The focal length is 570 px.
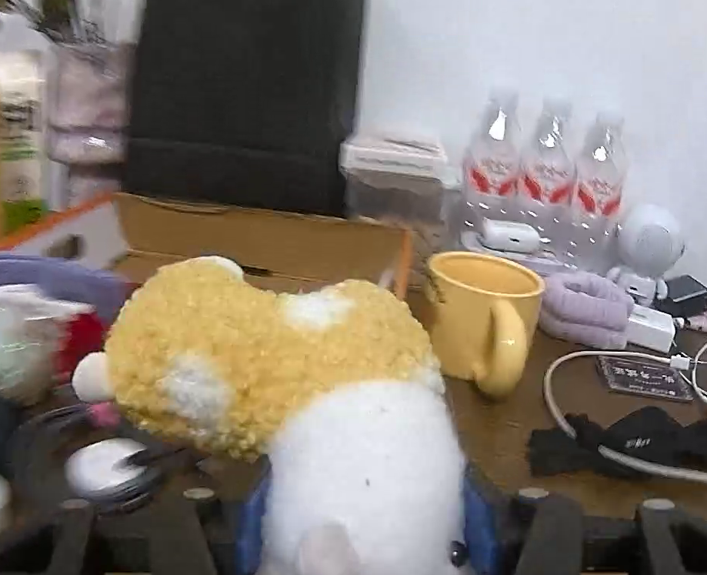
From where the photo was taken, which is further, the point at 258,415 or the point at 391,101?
the point at 391,101

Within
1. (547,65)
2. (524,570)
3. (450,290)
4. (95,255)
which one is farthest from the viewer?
(547,65)

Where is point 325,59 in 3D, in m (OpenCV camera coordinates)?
(-0.029, -0.225, 0.535)

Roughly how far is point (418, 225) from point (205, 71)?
0.919 feet

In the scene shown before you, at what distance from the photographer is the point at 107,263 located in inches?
21.55

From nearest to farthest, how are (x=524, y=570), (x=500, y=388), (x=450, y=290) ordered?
(x=524, y=570), (x=500, y=388), (x=450, y=290)

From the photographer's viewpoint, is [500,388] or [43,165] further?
[43,165]

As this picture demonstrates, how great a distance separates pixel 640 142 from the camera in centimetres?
59.8

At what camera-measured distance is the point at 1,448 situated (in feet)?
0.86

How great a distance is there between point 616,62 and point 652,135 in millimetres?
95

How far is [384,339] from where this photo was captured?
0.442 ft

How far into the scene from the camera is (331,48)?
529mm

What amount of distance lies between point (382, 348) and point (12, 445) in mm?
253

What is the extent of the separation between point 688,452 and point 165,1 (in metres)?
0.65

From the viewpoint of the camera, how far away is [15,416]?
0.956ft

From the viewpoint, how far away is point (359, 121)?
0.66 meters

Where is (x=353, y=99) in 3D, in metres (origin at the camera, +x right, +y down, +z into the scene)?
(-0.001, -0.205, 0.605)

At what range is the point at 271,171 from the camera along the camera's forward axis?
58.8cm

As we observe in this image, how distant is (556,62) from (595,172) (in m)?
0.14

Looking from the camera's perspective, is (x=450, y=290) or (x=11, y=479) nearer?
(x=11, y=479)

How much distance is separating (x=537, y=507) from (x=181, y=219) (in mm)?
542

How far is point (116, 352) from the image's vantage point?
14.2cm

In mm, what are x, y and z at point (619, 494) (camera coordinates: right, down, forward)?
(166, 127, 313)
